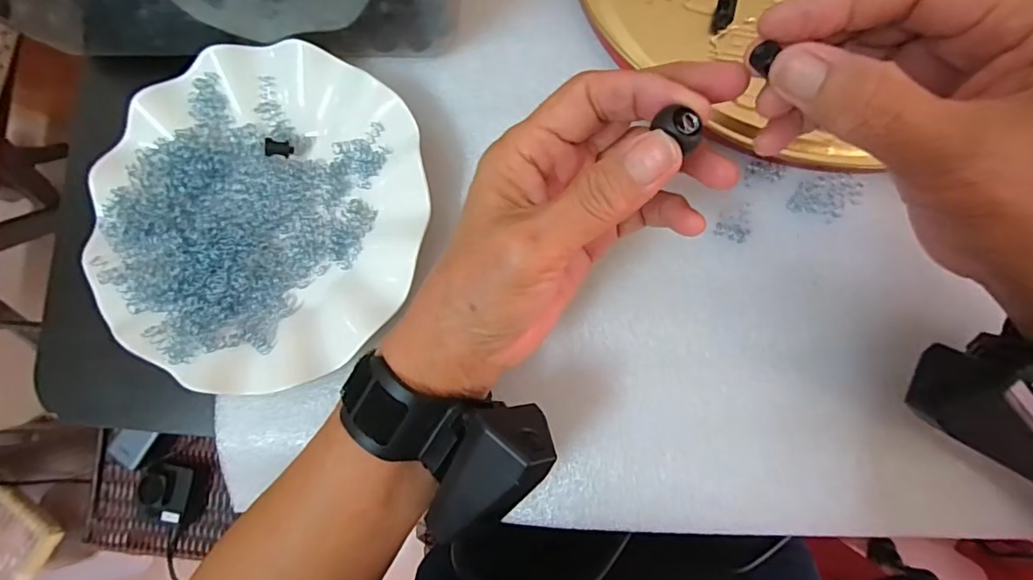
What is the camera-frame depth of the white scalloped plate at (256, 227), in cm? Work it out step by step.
Edges: (249, 45), (249, 395)
Actual span across the view ≈ 18.9 cm
Apparent span = 395 - 45 = 350 px
Focal length ≈ 520 px
Depth = focal length · actual span / apparent span = 520 · 18.9 / 350 = 28.1 cm
